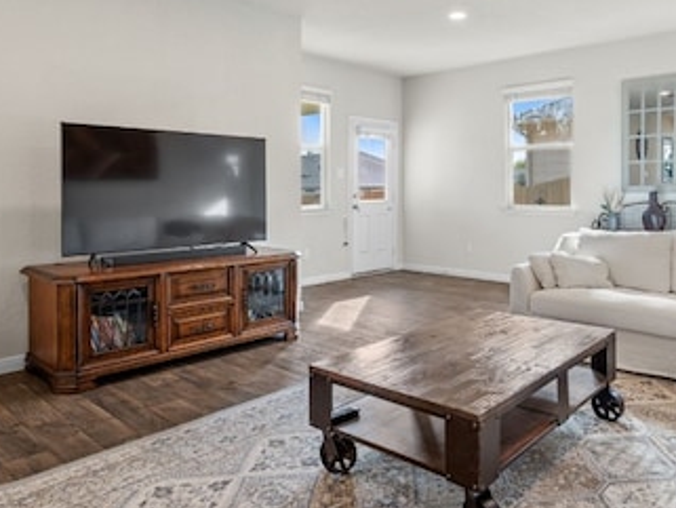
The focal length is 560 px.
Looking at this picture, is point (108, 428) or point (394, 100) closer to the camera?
point (108, 428)

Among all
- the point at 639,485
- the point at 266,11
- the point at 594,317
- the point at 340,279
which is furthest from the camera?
the point at 340,279

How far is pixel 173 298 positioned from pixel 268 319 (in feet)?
2.59

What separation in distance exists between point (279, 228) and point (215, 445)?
2.65 metres

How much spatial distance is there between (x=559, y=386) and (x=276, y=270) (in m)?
2.53

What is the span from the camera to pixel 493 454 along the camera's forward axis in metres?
1.87

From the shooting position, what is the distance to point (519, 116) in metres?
6.51

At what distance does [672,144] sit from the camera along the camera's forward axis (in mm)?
5165

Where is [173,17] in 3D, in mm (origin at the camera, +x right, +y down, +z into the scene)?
(-1239, -1832, 4285)

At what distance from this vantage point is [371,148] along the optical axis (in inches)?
289

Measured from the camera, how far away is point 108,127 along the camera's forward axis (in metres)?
3.70

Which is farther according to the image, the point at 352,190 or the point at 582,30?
the point at 352,190

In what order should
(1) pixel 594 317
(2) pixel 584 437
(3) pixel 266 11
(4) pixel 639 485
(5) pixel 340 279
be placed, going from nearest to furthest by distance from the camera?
(4) pixel 639 485
(2) pixel 584 437
(1) pixel 594 317
(3) pixel 266 11
(5) pixel 340 279

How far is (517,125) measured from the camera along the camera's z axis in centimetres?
654

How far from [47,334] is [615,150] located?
5.32 metres

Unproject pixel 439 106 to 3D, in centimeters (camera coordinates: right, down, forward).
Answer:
(139, -201, 720)

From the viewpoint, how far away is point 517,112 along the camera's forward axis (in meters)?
6.53

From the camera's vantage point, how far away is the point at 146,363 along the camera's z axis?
373 cm

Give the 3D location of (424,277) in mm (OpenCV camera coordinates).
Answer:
(1153, 268, 7166)

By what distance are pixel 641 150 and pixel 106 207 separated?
4.99 meters

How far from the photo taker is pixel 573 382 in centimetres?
261

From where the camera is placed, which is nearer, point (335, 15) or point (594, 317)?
point (594, 317)

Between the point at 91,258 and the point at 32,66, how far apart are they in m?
1.31
